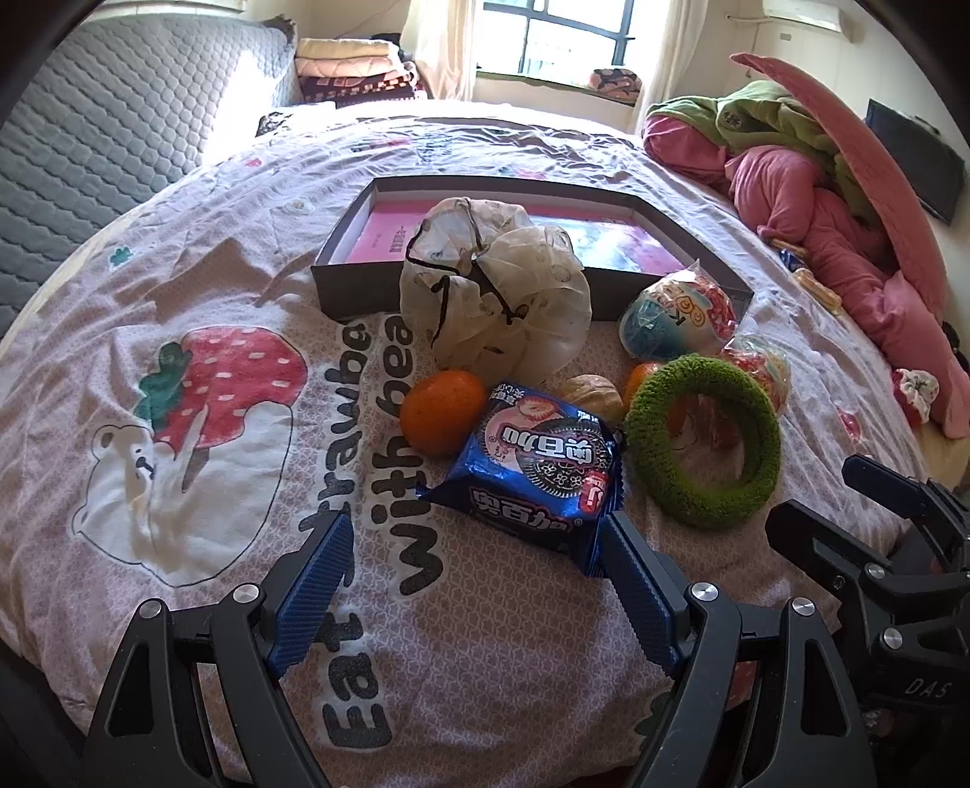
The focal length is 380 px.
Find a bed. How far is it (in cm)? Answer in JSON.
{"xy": [182, 254], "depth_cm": 24.9}
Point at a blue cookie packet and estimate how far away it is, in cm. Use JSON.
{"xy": [540, 467], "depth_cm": 12.7}
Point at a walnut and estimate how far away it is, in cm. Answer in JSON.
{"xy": [595, 394], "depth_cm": 16.2}
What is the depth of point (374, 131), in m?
0.60
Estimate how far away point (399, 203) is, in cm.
34.0
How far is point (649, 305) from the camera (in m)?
0.18
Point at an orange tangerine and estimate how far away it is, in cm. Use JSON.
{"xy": [440, 412], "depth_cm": 14.6}
